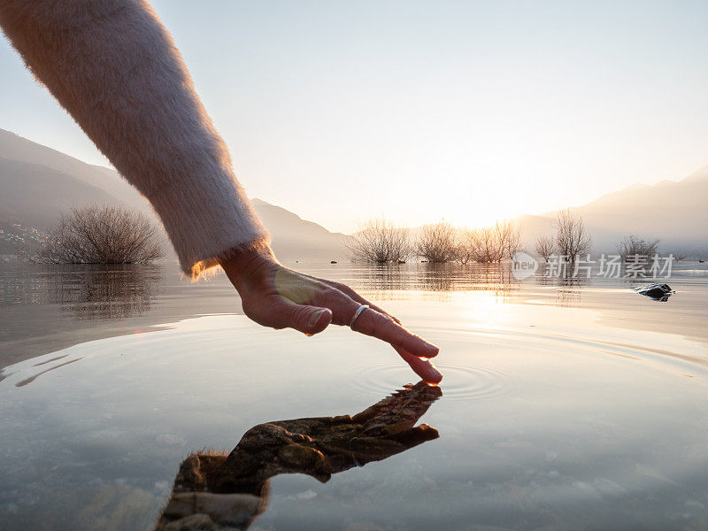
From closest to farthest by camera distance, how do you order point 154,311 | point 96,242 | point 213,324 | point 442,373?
point 442,373, point 213,324, point 154,311, point 96,242

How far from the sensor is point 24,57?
0.81 metres

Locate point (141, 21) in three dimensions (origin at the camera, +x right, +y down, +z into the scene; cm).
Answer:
(-37, -42, 82)

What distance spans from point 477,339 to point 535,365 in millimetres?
645

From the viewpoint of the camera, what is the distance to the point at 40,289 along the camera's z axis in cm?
567

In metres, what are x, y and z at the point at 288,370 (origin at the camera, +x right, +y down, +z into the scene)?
(-0.25, 0.39, 1.79)

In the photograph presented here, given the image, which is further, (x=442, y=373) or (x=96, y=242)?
(x=96, y=242)

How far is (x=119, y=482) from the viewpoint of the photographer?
0.88m

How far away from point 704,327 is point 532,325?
1129mm

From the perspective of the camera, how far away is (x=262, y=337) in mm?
2559

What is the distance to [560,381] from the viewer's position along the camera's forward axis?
1.68 meters

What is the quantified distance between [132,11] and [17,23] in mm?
177

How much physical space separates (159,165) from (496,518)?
2.67 feet

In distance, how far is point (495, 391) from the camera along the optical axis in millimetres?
1539

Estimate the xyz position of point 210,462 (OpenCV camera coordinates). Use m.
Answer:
(-0.29, 0.39, 0.96)

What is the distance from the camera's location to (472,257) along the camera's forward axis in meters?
20.6

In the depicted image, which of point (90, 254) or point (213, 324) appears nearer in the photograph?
point (213, 324)

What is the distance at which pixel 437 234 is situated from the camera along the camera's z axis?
2003 centimetres

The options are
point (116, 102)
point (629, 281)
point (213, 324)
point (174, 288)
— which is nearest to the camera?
point (116, 102)

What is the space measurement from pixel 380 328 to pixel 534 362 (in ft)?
3.35

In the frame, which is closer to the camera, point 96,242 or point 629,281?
point 629,281

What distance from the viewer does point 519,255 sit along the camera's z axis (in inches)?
808

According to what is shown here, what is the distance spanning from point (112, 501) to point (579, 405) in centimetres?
121
